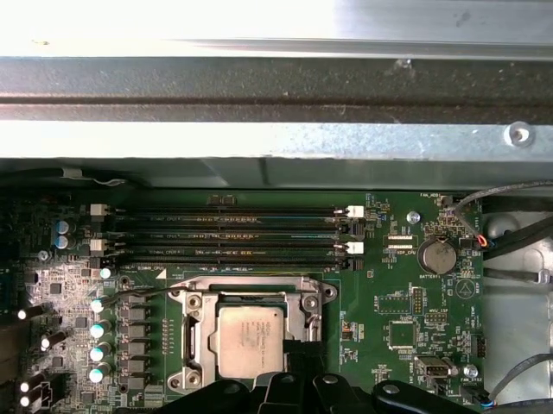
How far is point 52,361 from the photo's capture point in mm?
207

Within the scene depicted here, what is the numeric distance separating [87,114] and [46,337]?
0.197 meters

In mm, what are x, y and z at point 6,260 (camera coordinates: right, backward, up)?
(-163, -203, -30)

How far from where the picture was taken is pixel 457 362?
8.21 inches

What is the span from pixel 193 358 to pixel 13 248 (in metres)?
0.129

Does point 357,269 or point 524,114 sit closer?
point 524,114

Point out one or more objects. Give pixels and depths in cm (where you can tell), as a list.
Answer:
- thin wire lever (130, 295)
- cpu cover (250, 287): 20.8 cm
- case wall (277, 94): 6.1 cm
- coin battery (437, 254): 20.4 cm

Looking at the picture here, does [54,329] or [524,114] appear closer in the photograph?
[524,114]

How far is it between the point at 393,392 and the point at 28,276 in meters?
0.217

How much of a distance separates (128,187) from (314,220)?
4.55 inches

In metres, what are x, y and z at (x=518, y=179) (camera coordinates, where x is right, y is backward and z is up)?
(0.122, -0.170, 0.016)

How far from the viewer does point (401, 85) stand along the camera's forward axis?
0.201 feet

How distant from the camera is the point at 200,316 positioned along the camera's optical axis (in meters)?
0.205

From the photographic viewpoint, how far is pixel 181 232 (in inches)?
8.24

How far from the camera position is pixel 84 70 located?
0.061m

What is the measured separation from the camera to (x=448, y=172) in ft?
0.504

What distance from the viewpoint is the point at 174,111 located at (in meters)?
0.063
